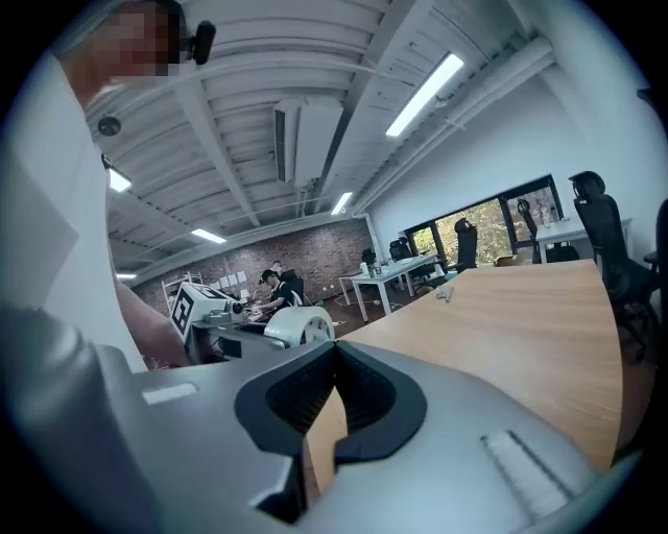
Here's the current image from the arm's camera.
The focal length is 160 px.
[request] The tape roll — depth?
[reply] Looks like 17 cm.
